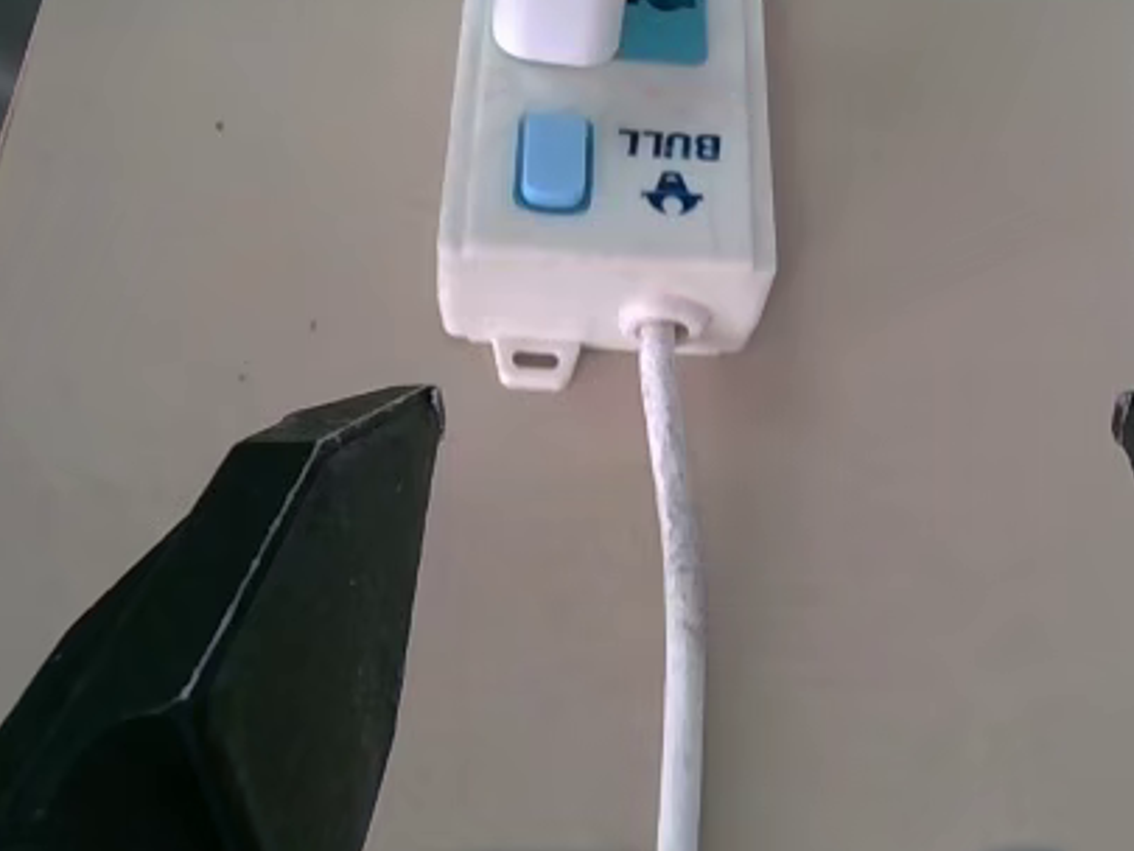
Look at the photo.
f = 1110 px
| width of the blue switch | 1.2cm |
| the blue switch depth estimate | 18.2cm |
